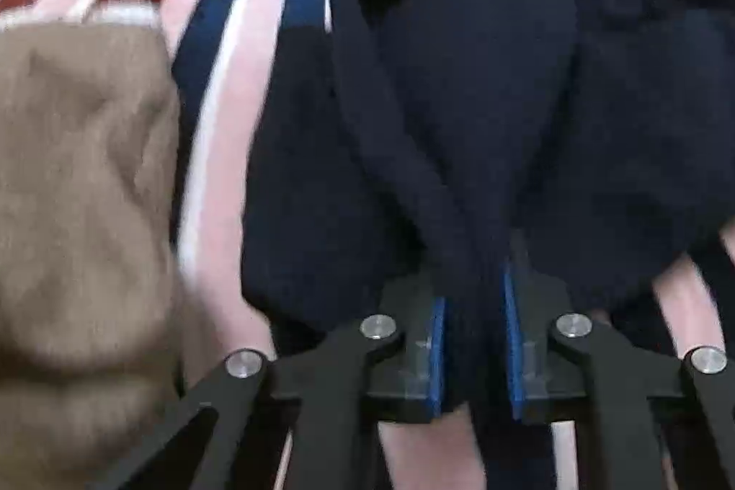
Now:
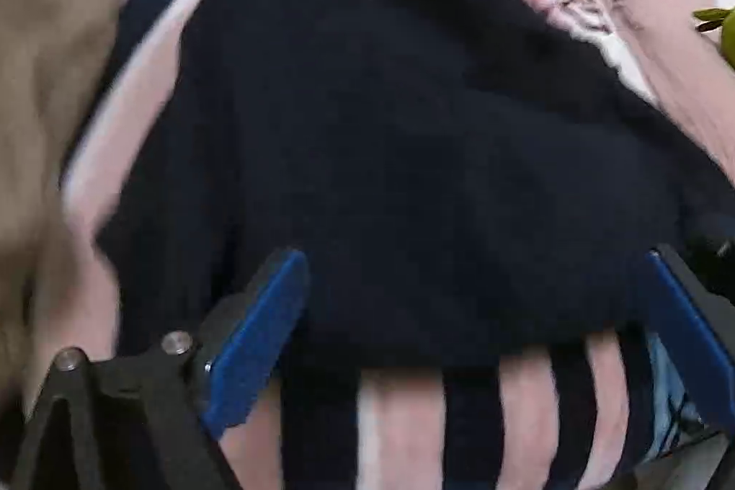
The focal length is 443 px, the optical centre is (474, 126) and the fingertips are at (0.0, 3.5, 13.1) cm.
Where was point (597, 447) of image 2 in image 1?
out of view
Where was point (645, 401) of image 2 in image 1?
out of view
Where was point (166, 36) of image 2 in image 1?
[231, 72]
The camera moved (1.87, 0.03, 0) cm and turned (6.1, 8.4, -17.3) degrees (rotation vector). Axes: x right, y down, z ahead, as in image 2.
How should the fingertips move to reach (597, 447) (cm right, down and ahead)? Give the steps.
In image 1: out of view, so can't triangulate
Depth by eye: about 19.9 cm
Right of the camera: about 7.1 cm
Down from the camera: about 18.5 cm
From the fingertips = (right, down, depth) - fingertips = (7.1, 18.5, 19.9) - (0.0, 3.5, 13.1) = (7.1, 15.0, 6.8) cm
Between the fingers? no
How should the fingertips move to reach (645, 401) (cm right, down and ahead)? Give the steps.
In image 1: out of view, so can't triangulate
Depth by eye: about 22.8 cm
Right of the camera: about 10.9 cm
Down from the camera: about 17.6 cm
From the fingertips = (right, down, depth) - fingertips = (10.9, 17.6, 22.8) - (0.0, 3.5, 13.1) = (10.9, 14.1, 9.7) cm
Between the fingers? no
